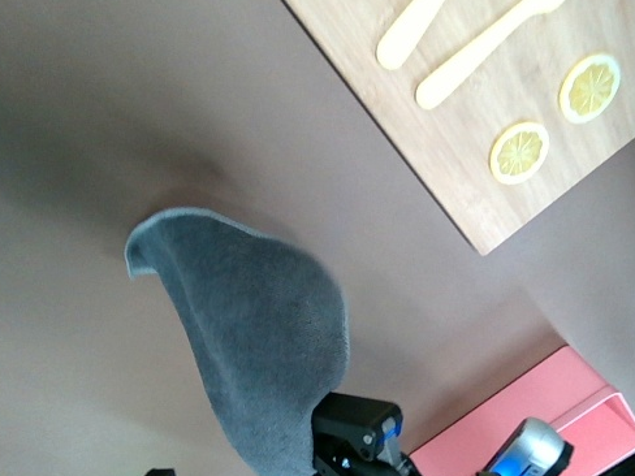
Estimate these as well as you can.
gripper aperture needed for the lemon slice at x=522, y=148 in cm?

6.0 cm

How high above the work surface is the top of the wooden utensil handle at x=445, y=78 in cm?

1.8 cm

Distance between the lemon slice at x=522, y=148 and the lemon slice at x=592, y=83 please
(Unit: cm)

8.0 cm

